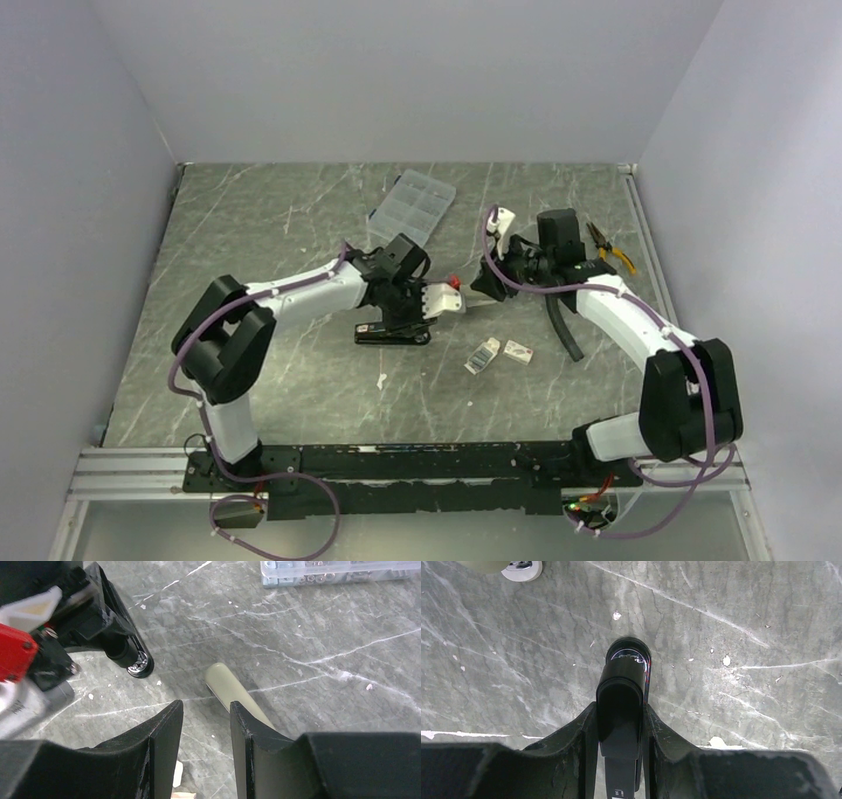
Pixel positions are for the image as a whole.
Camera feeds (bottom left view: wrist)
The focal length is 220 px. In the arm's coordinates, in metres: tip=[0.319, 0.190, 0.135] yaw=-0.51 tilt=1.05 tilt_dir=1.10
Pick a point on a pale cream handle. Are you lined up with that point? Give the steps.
Pale cream handle: at (233, 692)
Spot straight below the gripper: (217, 711)
Error right in the image ≈ 0.021 m
Error up in the image ≈ 0.018 m
Image right, in the arm's axes = (cos(yaw), sin(yaw)) = (cos(-0.51), sin(-0.51)) = (0.873, -0.488)
Image up, in the arm's axes = (-sin(yaw), cos(yaw)) = (0.488, 0.873)
Move = error right × image right + error up × image up = 0.021 × (0.873, -0.488) + 0.018 × (0.488, 0.873) = (0.027, 0.005) m
Goal = tip + move = (0.319, 0.190) + (0.027, 0.005) = (0.346, 0.195) m
Distance to move = √(0.027² + 0.005²) = 0.027 m
Lined up (within 0.02 m)? 0.027 ≥ 0.02, so no
